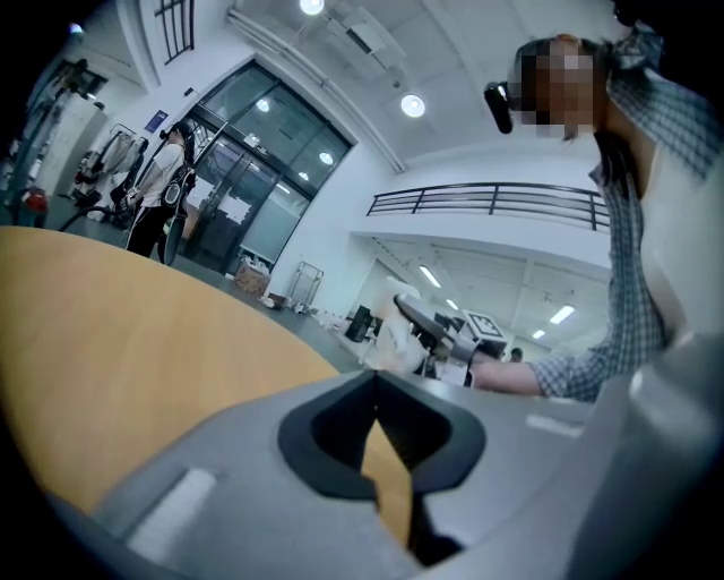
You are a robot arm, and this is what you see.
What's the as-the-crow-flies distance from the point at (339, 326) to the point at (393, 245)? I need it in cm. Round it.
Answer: 274 centimeters
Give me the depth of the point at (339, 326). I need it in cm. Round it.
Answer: 473 centimeters
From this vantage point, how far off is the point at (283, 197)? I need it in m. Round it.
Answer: 3.43 meters
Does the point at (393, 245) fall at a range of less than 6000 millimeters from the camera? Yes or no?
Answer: yes
